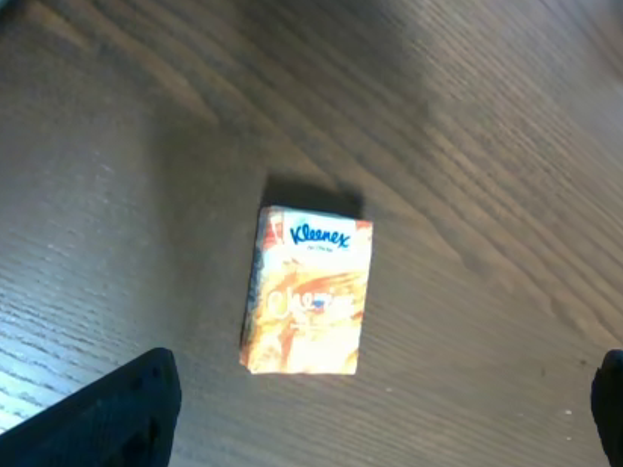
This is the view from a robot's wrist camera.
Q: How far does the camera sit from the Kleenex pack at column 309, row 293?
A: 22.4 cm
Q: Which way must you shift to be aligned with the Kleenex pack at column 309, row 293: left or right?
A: left
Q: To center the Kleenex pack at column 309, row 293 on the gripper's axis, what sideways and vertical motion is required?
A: 3.2 cm to the left, then 6.4 cm down
